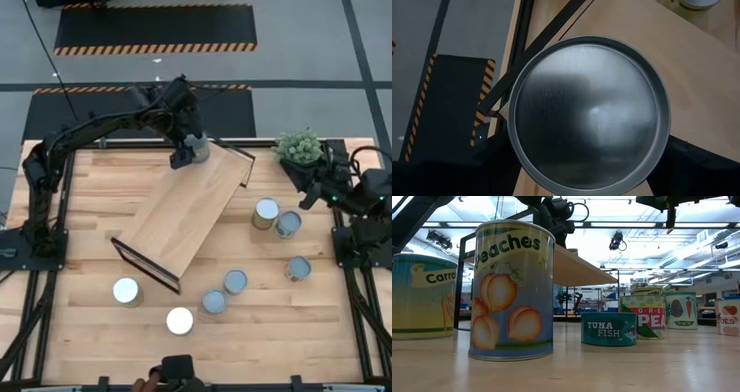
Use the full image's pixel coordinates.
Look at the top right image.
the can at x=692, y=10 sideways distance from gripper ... right 16.2cm
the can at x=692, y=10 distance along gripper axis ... 17.3cm
